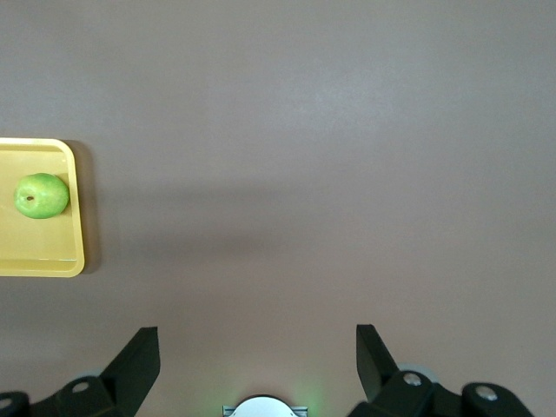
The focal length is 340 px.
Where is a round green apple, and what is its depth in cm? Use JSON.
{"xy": [41, 197], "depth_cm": 57.4}
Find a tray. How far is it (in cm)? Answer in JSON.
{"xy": [45, 247], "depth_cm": 66.2}
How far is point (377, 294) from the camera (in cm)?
67.3
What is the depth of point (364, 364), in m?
0.135
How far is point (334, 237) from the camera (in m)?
0.650
